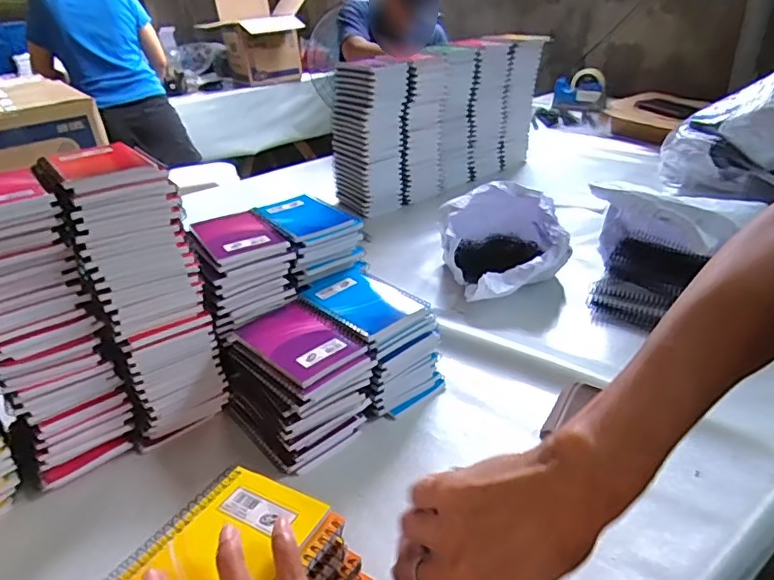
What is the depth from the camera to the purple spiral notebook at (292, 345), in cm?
56.3
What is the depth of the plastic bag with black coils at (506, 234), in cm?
81.7
